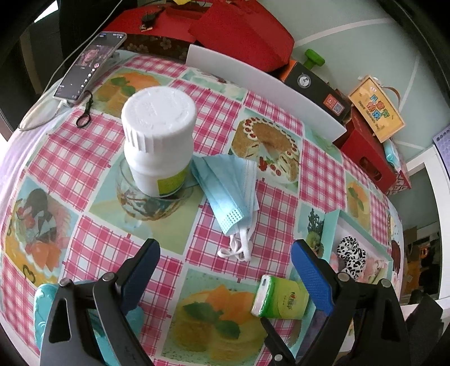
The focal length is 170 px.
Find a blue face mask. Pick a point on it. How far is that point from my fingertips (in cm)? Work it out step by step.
Where the fingertips would meet: pixel (223, 238), depth ≈ 13.1 cm
Blue face mask: pixel (227, 178), depth ≈ 17.3 cm
Forward = object depth - fingertip depth = 17.3 - 13.1 = 4.2 cm
Right of the fingertips ≈ 0.3 cm
Down from the fingertips ≈ -5.0 cm
Straight-line distance = √(forward² + right² + down²) = √(4.2² + 0.3² + (-5.0)²) = 6.5 cm
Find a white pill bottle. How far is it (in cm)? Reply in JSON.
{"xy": [158, 116], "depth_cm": 9.1}
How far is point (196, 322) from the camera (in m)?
0.138
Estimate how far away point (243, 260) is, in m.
0.171
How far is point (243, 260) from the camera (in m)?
0.171
